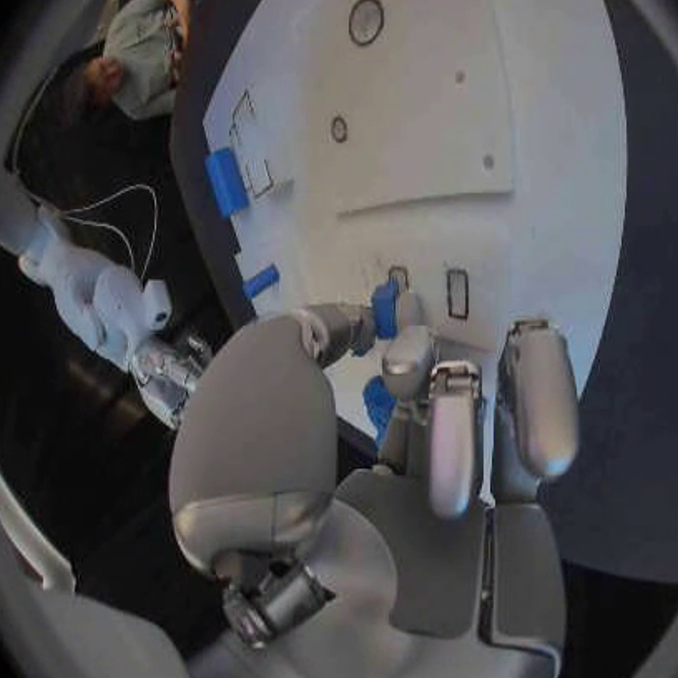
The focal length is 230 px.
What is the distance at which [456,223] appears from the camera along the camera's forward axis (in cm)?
9.7

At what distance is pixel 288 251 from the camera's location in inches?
8.16

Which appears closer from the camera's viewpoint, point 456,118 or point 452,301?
point 456,118

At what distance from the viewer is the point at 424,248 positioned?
11.4 centimetres

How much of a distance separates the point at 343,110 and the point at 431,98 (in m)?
0.052

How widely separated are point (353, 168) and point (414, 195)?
1.59 inches

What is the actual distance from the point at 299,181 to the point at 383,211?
0.249ft

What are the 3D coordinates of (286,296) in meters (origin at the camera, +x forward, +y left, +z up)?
(0.243, 0.057, 0.037)

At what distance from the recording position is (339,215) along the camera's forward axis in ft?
0.484

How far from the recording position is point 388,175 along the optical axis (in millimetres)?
106

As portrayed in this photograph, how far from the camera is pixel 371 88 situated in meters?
0.088

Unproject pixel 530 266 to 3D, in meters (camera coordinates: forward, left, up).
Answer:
(0.080, -0.089, 0.028)

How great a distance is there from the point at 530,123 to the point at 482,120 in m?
0.021

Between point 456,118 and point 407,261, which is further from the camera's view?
point 407,261

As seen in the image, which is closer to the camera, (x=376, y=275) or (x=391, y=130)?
(x=391, y=130)

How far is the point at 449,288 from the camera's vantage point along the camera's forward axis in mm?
113

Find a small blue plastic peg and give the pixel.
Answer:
(388, 308)

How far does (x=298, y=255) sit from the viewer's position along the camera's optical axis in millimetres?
199
